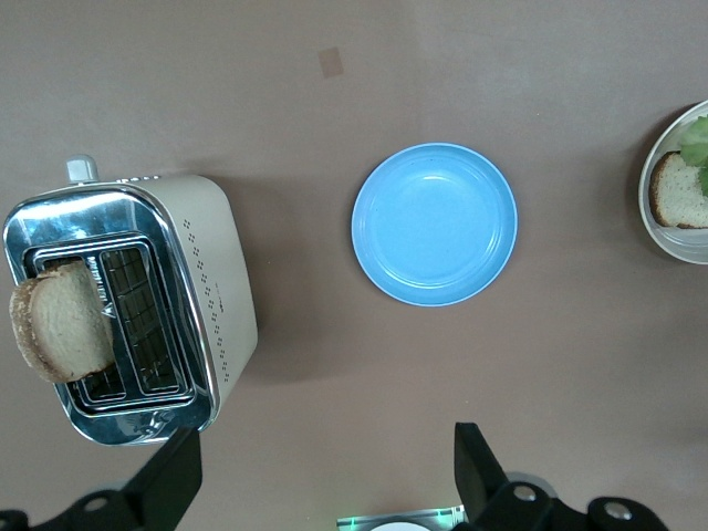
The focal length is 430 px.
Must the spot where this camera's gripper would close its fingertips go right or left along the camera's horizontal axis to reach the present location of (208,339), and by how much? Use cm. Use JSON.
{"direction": "left", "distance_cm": 12.9}

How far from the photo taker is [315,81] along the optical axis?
0.498 metres

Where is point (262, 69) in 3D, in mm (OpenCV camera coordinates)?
(-110, -233, 495)

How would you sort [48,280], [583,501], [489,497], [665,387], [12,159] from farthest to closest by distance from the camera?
[583,501] → [665,387] → [12,159] → [48,280] → [489,497]

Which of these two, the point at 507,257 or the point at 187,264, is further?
the point at 507,257

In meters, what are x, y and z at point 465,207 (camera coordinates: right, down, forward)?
(0.132, -0.077, 0.526)

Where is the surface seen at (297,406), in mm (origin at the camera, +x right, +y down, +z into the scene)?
(-86, 194, 610)

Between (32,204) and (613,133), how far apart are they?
0.609 m

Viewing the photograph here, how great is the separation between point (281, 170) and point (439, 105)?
0.204 m

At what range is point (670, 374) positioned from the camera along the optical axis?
0.588 metres

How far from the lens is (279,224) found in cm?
54.2

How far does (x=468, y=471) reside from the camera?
129 millimetres

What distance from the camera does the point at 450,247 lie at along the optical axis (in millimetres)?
540

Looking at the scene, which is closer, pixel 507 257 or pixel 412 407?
pixel 507 257

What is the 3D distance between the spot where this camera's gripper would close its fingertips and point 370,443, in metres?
0.499

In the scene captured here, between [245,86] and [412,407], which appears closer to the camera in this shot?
[245,86]

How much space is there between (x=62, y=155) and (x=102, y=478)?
473 mm

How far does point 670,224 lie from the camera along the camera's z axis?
0.517 metres

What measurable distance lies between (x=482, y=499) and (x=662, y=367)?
2.012 ft

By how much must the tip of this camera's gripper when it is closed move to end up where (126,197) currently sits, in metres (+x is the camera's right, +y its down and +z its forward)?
(-0.181, -0.123, 0.189)

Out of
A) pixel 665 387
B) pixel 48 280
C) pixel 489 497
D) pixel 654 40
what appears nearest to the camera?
pixel 489 497

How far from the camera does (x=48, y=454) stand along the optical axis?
632mm

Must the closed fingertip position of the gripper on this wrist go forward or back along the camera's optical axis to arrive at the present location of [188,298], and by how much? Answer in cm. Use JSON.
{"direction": "forward", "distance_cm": 21.7}

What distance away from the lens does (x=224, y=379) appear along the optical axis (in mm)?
428

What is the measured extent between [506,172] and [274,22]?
1.053 ft

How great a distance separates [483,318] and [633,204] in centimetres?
23.2

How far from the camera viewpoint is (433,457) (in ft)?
2.066
